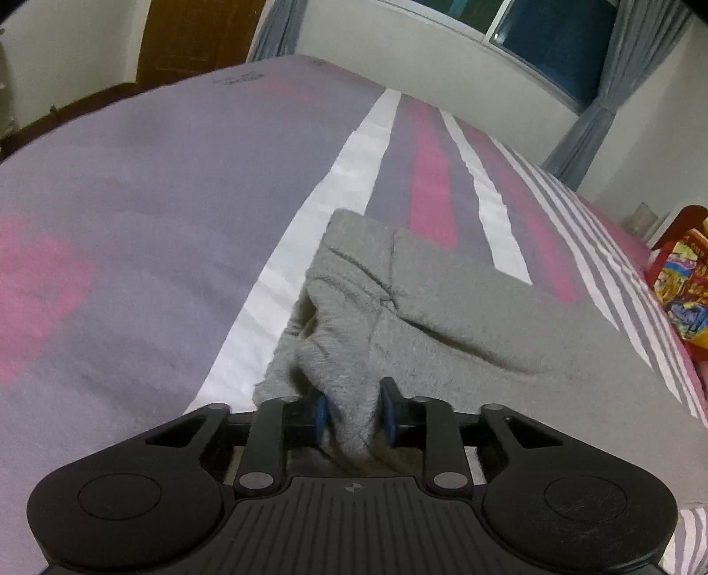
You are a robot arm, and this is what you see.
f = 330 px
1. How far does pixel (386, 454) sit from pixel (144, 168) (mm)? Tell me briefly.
290 mm or so.
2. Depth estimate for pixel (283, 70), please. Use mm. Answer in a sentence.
The depth is 632 mm.
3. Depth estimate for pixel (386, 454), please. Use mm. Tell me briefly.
Around 127 mm.
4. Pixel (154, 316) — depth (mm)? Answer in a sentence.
I'd say 154 mm.
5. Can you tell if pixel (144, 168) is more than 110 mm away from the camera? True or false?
True
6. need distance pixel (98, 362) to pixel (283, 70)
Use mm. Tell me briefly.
Approximately 792 mm.
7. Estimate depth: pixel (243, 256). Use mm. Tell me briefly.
Somewhere near 206 mm.
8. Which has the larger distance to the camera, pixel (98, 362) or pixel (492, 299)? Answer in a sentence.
The farther one is pixel (492, 299).
